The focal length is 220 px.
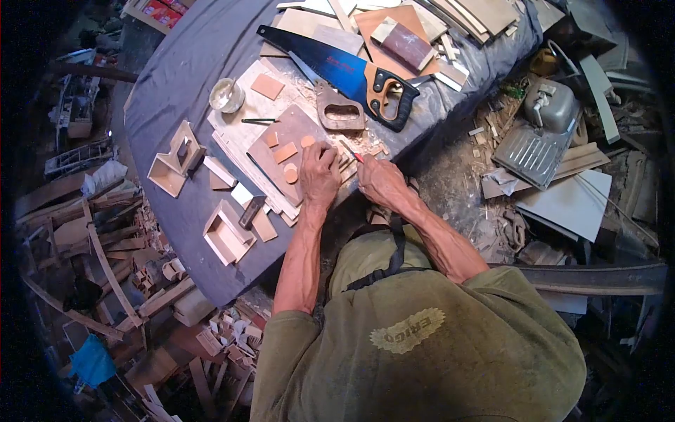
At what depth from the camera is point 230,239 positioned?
0.565 m

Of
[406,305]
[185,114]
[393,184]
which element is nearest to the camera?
[406,305]

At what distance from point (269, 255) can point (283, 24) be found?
655mm

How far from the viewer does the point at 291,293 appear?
1.111 ft

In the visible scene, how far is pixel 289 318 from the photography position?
29.3cm

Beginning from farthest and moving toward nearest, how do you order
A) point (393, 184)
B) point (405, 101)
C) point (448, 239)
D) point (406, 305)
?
1. point (405, 101)
2. point (393, 184)
3. point (448, 239)
4. point (406, 305)

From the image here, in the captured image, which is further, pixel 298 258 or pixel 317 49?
pixel 317 49

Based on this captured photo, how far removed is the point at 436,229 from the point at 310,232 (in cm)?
21.6

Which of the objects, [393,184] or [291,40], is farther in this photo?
[291,40]

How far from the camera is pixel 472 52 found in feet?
1.340

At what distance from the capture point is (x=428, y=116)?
45.8cm

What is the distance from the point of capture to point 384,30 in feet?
1.163

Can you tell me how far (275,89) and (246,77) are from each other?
0.123 meters

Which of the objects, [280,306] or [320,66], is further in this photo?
[320,66]

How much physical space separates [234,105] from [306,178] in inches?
11.73

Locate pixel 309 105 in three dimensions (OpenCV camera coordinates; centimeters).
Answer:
(-8.5, -25.0, 47.1)

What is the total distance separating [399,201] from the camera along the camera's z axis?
1.118ft

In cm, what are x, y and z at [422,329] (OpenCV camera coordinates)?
(8.2, 12.8, 19.4)

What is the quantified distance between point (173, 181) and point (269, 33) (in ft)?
1.898

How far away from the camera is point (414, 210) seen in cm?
33.2

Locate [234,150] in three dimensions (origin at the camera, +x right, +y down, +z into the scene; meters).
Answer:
(-0.289, -0.154, 0.498)

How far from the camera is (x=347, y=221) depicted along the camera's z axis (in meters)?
1.331

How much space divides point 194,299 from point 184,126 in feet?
5.182
